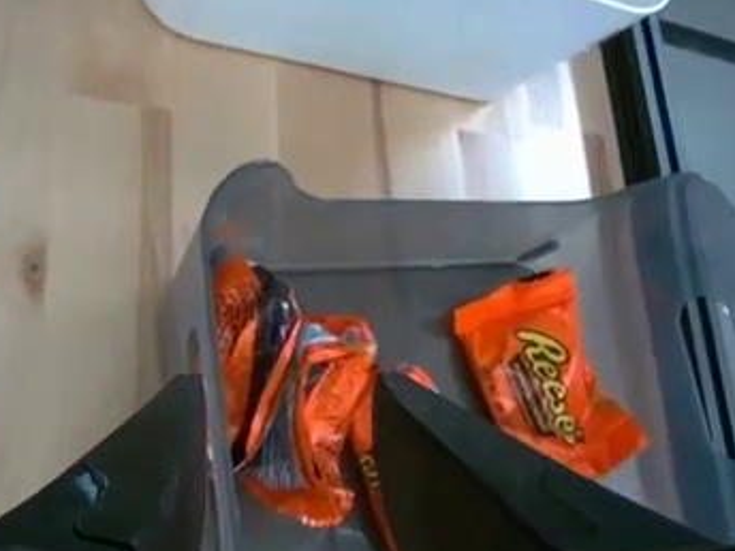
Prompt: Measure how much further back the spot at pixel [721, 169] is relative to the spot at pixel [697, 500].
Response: 157.7 cm.

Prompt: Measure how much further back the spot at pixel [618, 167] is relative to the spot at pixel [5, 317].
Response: 16.3 cm.

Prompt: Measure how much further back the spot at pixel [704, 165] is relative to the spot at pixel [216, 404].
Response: 166.8 cm.

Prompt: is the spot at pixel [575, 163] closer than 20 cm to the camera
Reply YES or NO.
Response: NO.

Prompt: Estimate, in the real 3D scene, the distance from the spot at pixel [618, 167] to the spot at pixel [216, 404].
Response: 27.7 cm.

